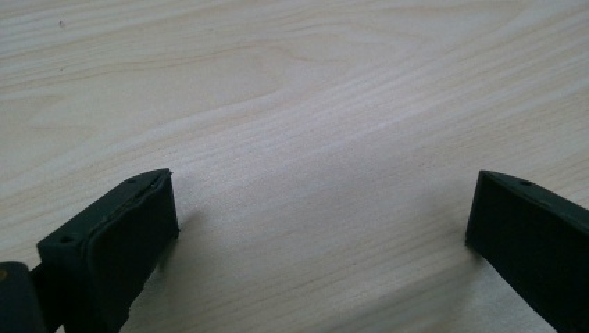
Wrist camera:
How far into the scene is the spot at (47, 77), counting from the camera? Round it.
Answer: 13 centimetres.
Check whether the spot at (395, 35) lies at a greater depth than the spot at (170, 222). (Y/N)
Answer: Y.
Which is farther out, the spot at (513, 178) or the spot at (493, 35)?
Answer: The spot at (493, 35).
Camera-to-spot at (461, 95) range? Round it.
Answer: 12 centimetres.
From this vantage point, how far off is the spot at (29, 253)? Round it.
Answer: 10 centimetres.
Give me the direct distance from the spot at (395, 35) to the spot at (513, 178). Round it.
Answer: 9 centimetres.
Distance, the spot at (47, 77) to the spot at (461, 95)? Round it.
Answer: 17 centimetres.
